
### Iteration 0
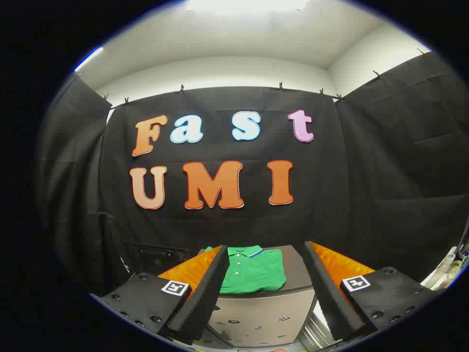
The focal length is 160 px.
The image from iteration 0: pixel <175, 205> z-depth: 98 cm

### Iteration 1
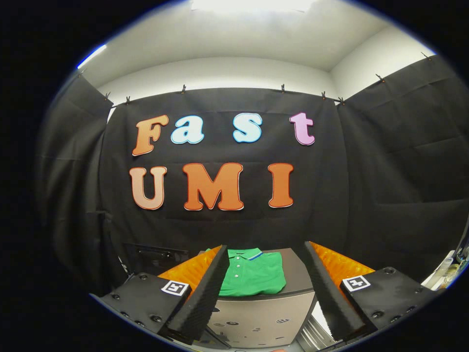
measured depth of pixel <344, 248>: 89 cm
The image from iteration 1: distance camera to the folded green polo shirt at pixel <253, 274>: 36 cm
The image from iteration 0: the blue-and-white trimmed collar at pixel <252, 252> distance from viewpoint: 50 cm
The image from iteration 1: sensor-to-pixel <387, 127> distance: 57 cm
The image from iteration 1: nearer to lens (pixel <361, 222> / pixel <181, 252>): pixel <181, 252>
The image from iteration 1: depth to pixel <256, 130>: 104 cm
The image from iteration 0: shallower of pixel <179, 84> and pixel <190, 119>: pixel <190, 119>
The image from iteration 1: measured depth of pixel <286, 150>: 101 cm
